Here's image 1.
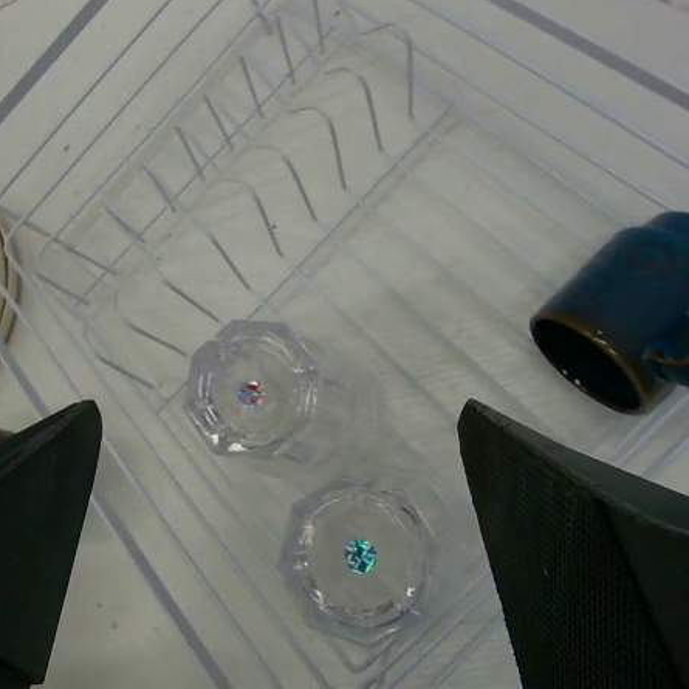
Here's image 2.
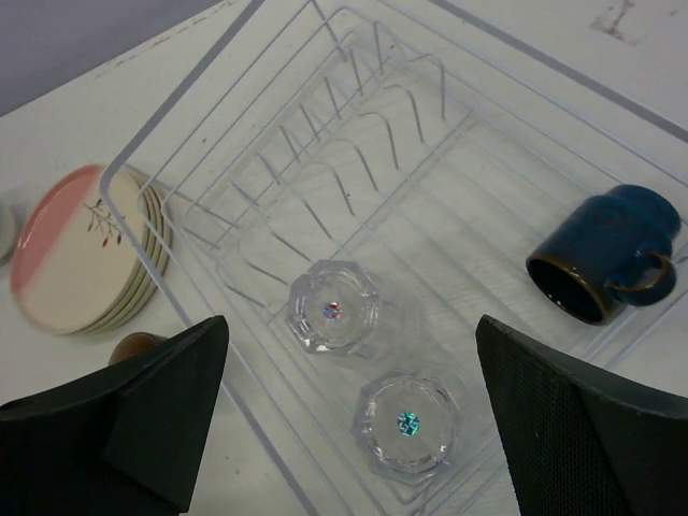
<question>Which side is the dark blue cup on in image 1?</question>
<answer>right</answer>
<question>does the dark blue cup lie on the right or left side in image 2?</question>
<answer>right</answer>
